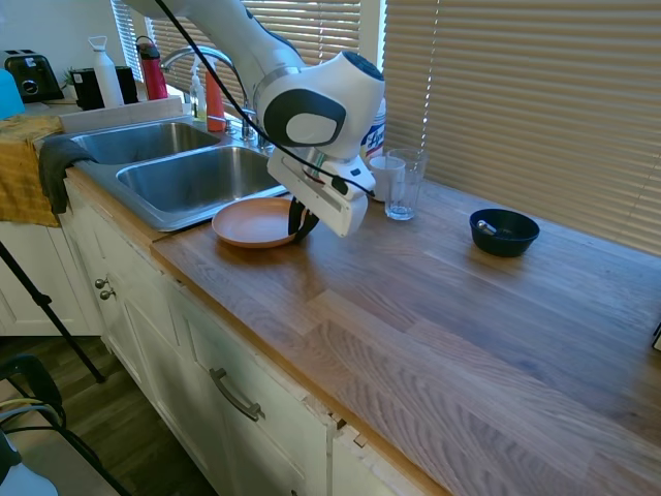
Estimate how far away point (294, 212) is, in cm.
72.6
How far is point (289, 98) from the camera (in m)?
0.495
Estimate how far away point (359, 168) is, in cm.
63.3
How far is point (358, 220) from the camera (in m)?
0.649
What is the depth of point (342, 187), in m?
0.608
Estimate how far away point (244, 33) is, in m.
0.528
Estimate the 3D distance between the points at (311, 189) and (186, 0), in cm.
33.6
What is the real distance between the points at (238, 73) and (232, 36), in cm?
5.6
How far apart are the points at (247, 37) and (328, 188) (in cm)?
23.4
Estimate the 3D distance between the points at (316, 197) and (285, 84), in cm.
21.0
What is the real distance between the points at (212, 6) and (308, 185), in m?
0.283
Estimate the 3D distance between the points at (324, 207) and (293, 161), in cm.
9.2
